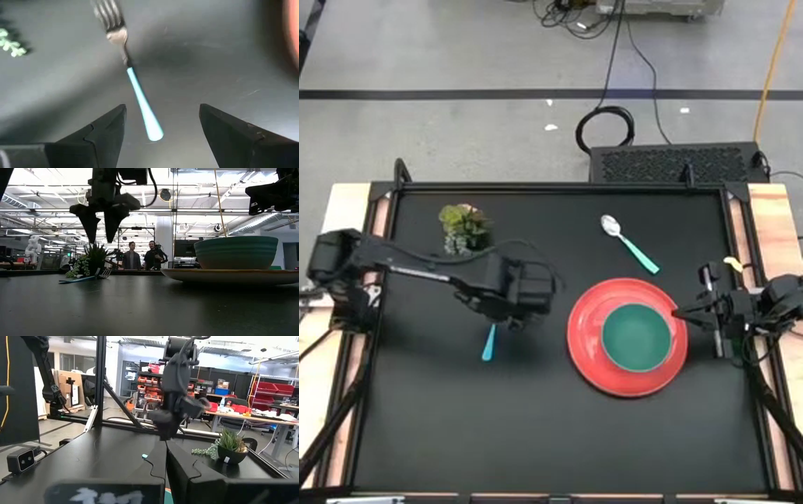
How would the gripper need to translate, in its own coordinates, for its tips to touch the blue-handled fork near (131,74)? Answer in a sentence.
The displacement from the fingertips to the blue-handled fork near (131,74) in the end-effector frame is 1.4 in to the left, 0.0 in up and 3.8 in forward.
